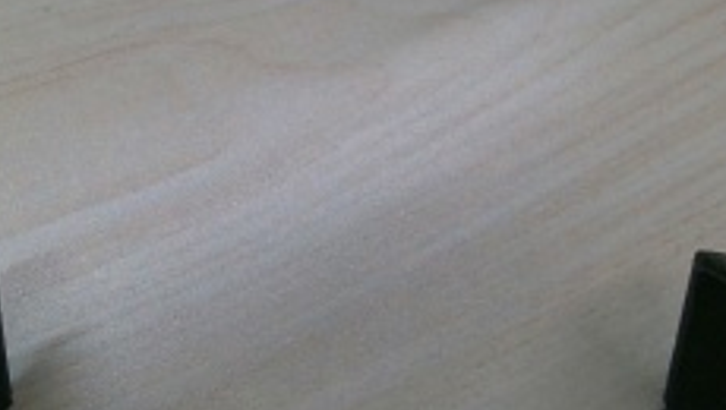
The spot at pixel (484, 11) sits 5 inches from the camera.
Between the spot at pixel (702, 143) and the spot at pixel (33, 389), the one closer to the camera is the spot at pixel (33, 389).
Relative to the camera, the spot at pixel (146, 354) sits at a depth of 4 inches.
Between the spot at pixel (209, 392) and the spot at pixel (702, 143), the distance is 4 inches.
The photo places the spot at pixel (209, 392) at a depth of 4 inches.
